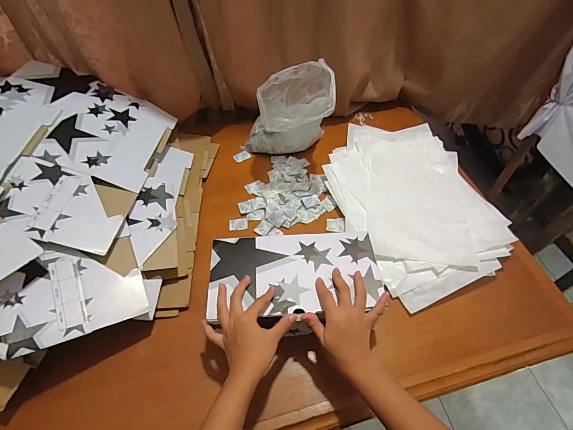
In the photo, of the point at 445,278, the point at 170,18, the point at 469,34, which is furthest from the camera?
the point at 469,34

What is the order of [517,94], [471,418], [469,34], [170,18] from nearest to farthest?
[170,18] → [469,34] → [517,94] → [471,418]

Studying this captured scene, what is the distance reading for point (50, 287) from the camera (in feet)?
1.68

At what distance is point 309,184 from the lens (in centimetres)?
79.0

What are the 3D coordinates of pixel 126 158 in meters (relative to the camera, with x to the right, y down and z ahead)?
(-0.322, -0.114, 0.669)

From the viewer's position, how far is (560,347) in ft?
1.84

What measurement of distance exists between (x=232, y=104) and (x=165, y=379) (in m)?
0.66

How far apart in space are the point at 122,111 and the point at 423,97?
32.76 inches

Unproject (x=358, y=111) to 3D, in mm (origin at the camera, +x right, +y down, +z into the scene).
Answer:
(227, -321, 1003)

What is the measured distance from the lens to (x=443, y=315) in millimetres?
605

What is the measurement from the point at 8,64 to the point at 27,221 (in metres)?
0.47

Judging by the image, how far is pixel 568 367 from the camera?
126.2cm

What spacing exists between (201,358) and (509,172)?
3.701ft

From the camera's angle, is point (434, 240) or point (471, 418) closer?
point (434, 240)

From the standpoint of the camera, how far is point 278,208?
735 millimetres

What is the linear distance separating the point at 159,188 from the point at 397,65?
71.3 centimetres

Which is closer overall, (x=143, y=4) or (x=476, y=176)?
(x=143, y=4)

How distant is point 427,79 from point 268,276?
2.507 feet

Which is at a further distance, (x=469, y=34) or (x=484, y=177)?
(x=484, y=177)

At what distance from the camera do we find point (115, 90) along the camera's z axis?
0.76m

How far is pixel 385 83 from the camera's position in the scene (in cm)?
93.0

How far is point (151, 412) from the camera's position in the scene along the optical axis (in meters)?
0.50

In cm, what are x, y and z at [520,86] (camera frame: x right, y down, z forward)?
(73.0, -40.1, 98.4)
